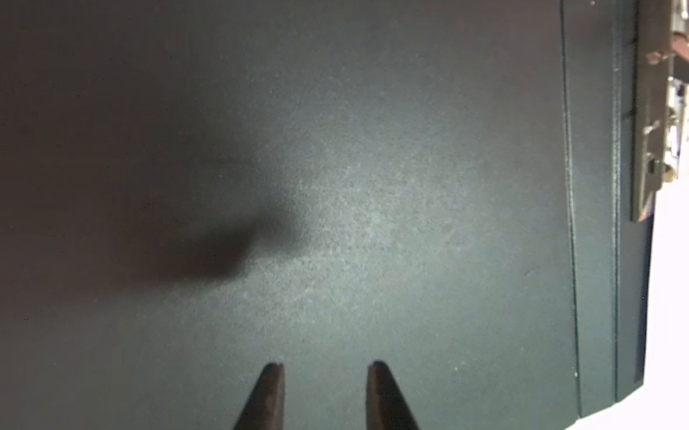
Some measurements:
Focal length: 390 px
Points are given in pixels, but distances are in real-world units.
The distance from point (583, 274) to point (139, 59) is 18.4 centimetres.
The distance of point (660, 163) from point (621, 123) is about 2.8 centimetres.
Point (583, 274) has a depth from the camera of 17.6 centimetres.
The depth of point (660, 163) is 16.2 centimetres.
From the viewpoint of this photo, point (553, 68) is 12.8 centimetres away.
